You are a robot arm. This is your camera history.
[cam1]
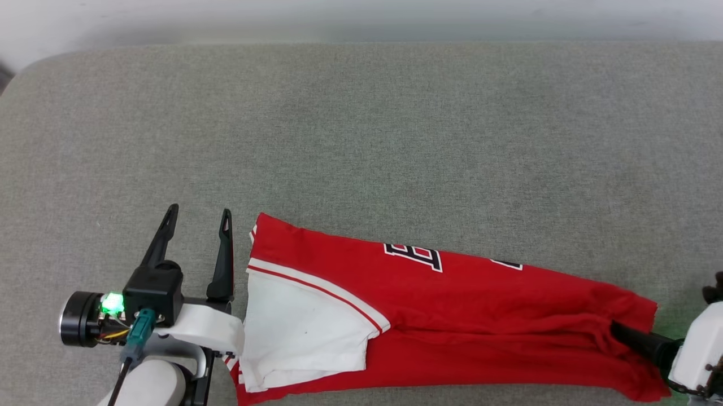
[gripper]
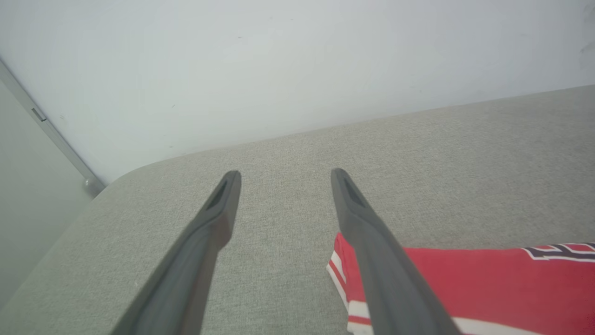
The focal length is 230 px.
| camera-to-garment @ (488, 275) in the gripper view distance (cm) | 16.5 |
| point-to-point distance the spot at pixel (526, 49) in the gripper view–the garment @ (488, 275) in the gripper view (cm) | 65.2 |
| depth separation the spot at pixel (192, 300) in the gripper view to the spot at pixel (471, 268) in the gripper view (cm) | 11.0 |
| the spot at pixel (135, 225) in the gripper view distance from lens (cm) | 29.4 |
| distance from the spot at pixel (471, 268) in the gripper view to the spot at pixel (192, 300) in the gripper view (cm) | 20.4 |
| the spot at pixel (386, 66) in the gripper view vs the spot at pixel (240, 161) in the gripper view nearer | spot at pixel (240, 161) in the gripper view |
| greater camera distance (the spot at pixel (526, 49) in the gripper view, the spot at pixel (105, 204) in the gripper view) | spot at pixel (526, 49) in the gripper view |
